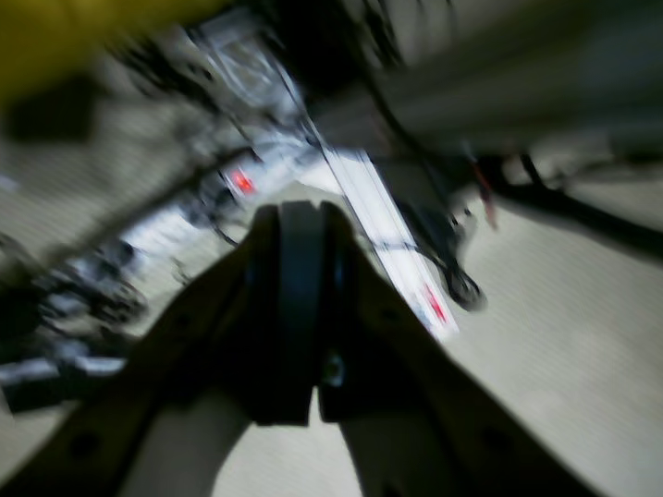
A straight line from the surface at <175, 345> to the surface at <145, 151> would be 768 mm long.
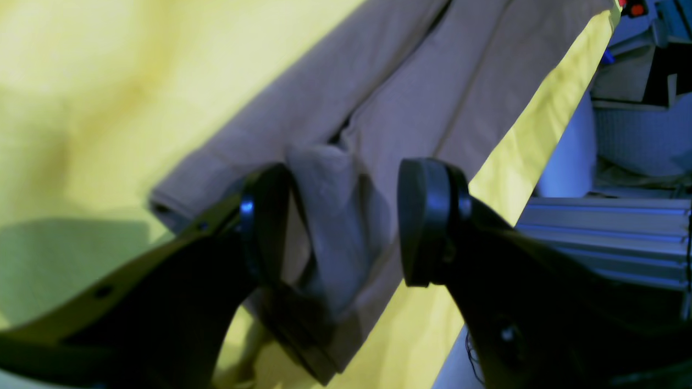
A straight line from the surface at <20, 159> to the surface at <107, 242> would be 34 mm long.
